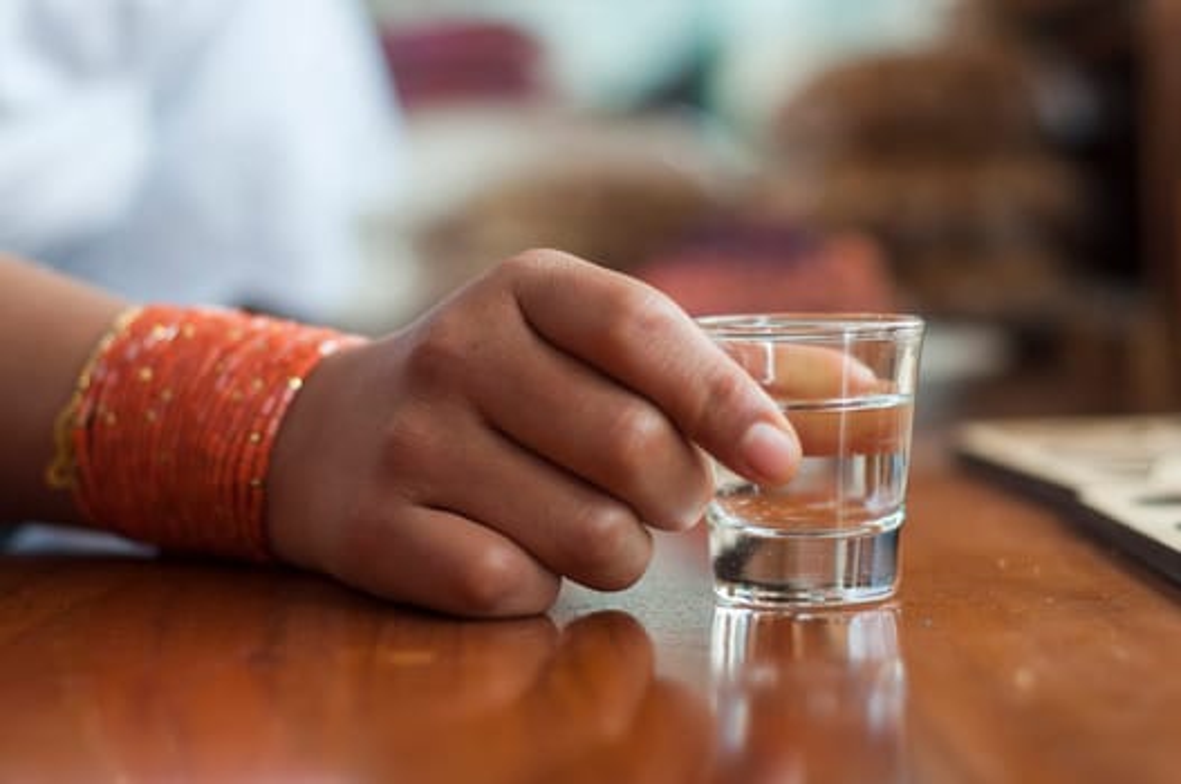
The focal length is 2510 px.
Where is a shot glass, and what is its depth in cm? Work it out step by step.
Pixel: (834, 467)
Opposite edges: (796, 605), (843, 314)
Span in pixels = √((843 - 796)² + (605 - 314)²) = 295 px
Real span ≈ 6.0 cm
Distance = focal length × real span / span in pixels = 2510 × 6.0 / 295 = 51.1 cm
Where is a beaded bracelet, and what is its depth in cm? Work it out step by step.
Pixel: (184, 424)
Opposite edges: (97, 525), (276, 319)
Span in pixels = √((276 - 97)² + (525 - 319)²) = 273 px
Real span ≈ 6.2 cm
Distance = focal length × real span / span in pixels = 2510 × 6.2 / 273 = 57.0 cm
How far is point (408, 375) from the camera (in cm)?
52.1
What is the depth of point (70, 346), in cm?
58.7
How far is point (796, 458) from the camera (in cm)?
49.1
